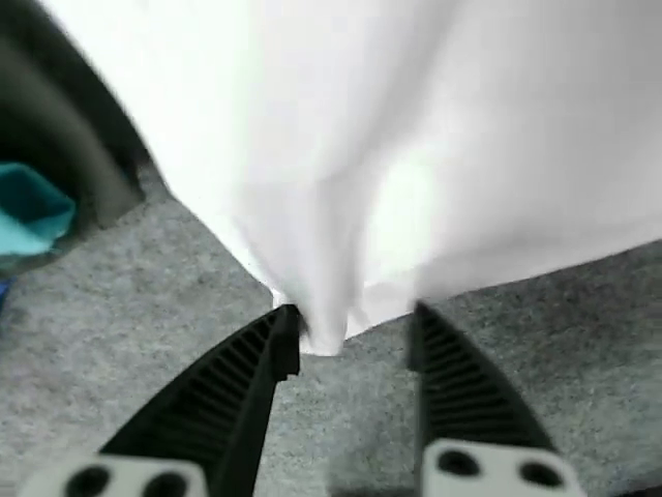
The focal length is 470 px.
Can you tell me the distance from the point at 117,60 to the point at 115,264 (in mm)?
63

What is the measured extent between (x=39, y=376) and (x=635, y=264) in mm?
206

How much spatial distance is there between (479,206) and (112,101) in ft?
0.31

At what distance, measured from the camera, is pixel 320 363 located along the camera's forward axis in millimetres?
170

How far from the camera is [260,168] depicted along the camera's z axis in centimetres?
11.4

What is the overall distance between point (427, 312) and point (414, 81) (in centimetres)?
5.6

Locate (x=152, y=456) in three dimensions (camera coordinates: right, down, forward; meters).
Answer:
(-0.027, 0.035, 0.077)

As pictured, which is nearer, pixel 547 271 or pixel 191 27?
pixel 191 27

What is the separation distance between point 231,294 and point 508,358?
10.3cm

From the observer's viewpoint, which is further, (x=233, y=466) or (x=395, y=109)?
(x=395, y=109)

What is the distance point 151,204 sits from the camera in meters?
0.13

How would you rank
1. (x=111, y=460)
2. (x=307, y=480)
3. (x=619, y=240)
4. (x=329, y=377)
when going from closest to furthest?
(x=111, y=460) < (x=619, y=240) < (x=329, y=377) < (x=307, y=480)

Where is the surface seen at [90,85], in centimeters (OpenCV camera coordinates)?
(-5.1, -3.5, 10.6)

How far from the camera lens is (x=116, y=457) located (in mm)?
76

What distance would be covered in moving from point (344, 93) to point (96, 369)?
0.13 metres

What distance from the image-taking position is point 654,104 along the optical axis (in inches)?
4.41

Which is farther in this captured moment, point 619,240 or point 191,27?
point 619,240

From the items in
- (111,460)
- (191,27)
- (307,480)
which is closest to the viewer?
(111,460)

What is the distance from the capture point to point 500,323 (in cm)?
16.1

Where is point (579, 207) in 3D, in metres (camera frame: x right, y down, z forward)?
(0.071, -0.009, 0.129)

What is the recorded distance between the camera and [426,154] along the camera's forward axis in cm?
12.0

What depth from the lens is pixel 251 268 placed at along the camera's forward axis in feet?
0.45

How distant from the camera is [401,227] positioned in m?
0.13
